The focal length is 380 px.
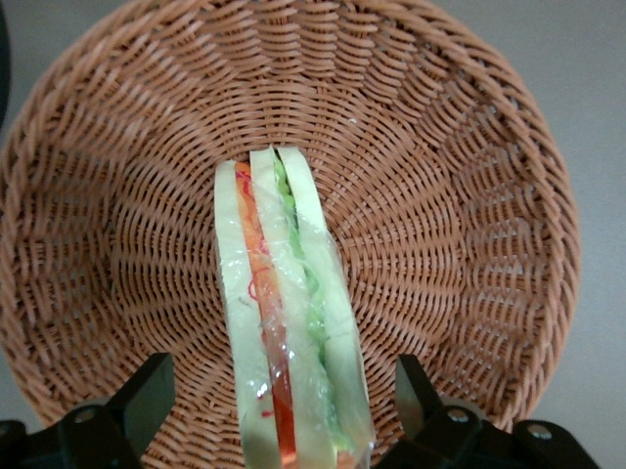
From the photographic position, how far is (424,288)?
227 millimetres

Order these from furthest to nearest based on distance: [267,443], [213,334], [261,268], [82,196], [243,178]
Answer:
1. [213,334]
2. [82,196]
3. [243,178]
4. [261,268]
5. [267,443]

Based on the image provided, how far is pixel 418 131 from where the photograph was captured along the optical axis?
0.217 meters

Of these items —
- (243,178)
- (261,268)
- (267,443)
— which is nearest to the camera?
(267,443)

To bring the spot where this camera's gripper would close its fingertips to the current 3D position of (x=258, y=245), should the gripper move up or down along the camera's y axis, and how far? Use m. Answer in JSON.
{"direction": "up", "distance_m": 0.050}

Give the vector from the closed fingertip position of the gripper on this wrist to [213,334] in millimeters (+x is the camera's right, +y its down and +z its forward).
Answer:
(-51, 7, 71)

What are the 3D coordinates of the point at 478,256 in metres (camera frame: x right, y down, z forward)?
(0.095, 0.010, 0.220)

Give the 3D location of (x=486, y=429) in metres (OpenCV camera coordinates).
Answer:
(0.048, 0.053, 0.105)

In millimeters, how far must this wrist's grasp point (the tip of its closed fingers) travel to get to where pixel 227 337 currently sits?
82

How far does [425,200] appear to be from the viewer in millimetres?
221

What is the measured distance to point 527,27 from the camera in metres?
0.224

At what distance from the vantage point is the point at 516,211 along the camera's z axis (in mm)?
194

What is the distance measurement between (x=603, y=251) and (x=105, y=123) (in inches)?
12.05

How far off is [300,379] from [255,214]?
0.075 meters

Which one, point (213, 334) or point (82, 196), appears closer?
point (82, 196)

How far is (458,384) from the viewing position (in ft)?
0.719

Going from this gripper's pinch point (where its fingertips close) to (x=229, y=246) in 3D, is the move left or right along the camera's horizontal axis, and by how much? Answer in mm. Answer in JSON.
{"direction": "left", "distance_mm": 25}

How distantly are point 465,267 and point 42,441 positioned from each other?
0.209 metres

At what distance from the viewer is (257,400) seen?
0.130m

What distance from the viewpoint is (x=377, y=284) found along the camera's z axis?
22.6 cm

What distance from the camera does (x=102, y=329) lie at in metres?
0.225

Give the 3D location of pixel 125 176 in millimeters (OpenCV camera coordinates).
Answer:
(-112, -37, 223)

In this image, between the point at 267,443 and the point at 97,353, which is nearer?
the point at 267,443

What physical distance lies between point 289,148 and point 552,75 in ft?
0.546

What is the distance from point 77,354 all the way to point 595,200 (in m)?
0.323

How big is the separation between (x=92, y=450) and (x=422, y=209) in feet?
0.619
